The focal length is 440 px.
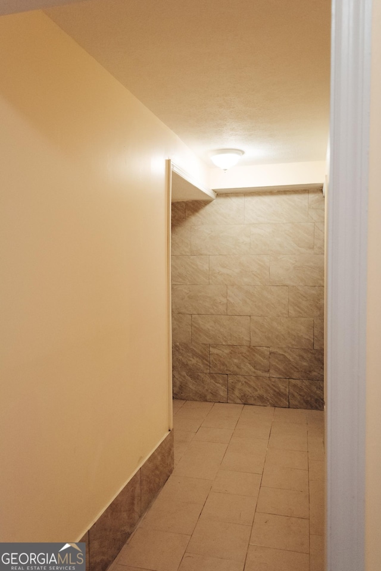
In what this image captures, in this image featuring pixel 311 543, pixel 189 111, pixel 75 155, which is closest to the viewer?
pixel 75 155

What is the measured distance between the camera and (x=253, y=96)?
2760 mm

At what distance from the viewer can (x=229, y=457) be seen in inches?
145

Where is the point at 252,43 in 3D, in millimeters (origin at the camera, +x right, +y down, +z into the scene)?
(292, -1147, 2100)

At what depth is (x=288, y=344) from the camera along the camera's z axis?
195 inches

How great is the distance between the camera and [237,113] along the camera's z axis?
9.96 feet

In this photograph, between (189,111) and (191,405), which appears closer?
(189,111)

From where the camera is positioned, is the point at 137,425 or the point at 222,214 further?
the point at 222,214

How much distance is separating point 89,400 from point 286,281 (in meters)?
3.20

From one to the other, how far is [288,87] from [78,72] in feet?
4.06

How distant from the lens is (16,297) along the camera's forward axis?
166 cm

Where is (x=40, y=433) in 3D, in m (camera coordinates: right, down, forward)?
(-0.61, 0.60, 1.79)

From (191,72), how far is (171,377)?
2.13 m

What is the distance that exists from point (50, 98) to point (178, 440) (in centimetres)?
313

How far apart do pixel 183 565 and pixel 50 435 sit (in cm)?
112

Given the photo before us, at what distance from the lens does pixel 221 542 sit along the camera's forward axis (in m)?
2.54

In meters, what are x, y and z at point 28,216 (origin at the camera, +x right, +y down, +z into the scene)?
(-0.63, -0.27, 1.72)

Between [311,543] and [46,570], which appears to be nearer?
[46,570]

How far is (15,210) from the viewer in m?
1.64

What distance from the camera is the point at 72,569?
1876 mm

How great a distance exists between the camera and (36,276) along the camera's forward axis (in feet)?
5.81

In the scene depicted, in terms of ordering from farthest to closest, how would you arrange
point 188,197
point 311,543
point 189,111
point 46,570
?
1. point 188,197
2. point 189,111
3. point 311,543
4. point 46,570

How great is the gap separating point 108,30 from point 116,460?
2.18 metres
